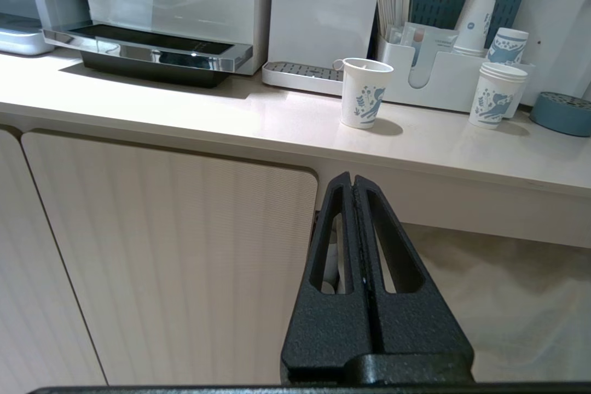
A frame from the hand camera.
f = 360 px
Could you tell me the width of the paper cup at [504, 53]?
A) 121 mm
B) 56 mm
B)
What is the Euclidean distance between the paper cup at [504, 53] and the white cloth at [543, 299]?
A) 1405 mm
B) 507 mm
C) 304 mm
D) 844 mm
B)
